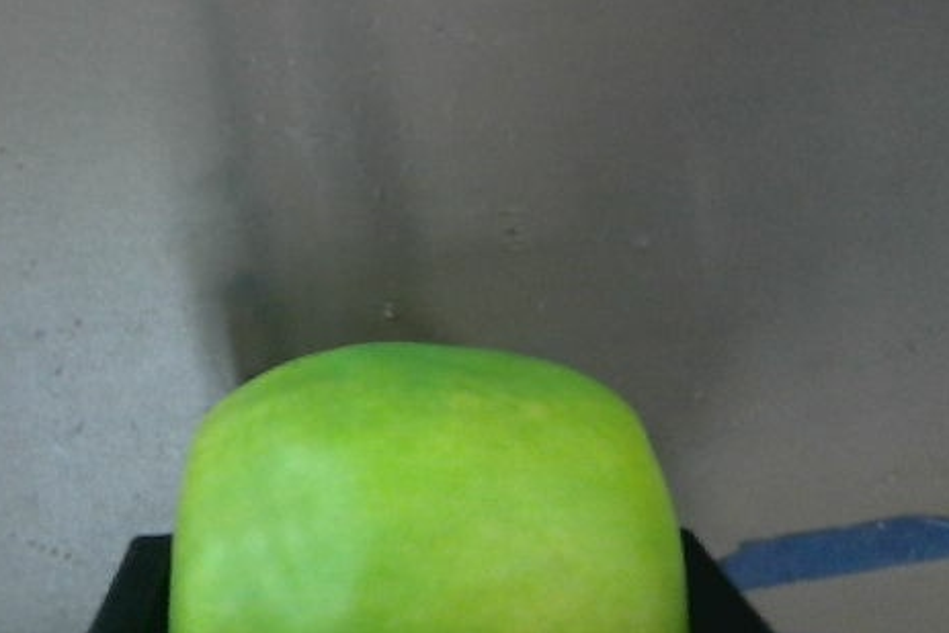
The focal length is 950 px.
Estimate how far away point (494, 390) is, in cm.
13.0
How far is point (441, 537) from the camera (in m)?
0.114
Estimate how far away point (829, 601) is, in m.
0.180
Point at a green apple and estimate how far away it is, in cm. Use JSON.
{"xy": [427, 531], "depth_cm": 11.4}
